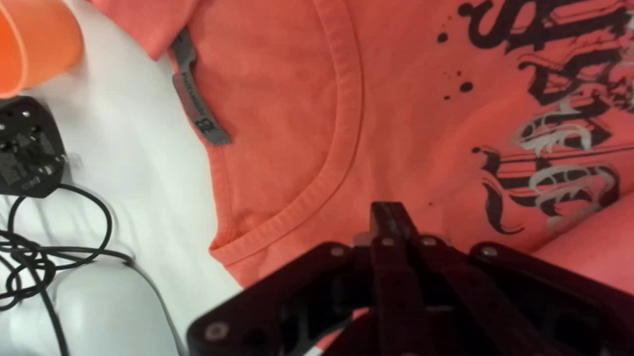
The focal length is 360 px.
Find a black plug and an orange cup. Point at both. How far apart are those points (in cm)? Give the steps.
Black plug: pixel (30, 146), depth ≈ 23.0 cm
Orange cup: pixel (47, 41), depth ≈ 18.6 cm
Gap in the image plane ≈ 6.6 cm
Depth gap = 23.0 - 18.6 = 4.4 cm
Distance = √(gap in the image plane² + depth gap²) = √(6.6² + 4.4²) = 7.9 cm
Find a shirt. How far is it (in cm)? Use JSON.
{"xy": [396, 122], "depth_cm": 18.0}
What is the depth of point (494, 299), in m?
0.09
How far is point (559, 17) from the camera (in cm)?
14.5
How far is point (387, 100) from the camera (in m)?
0.18
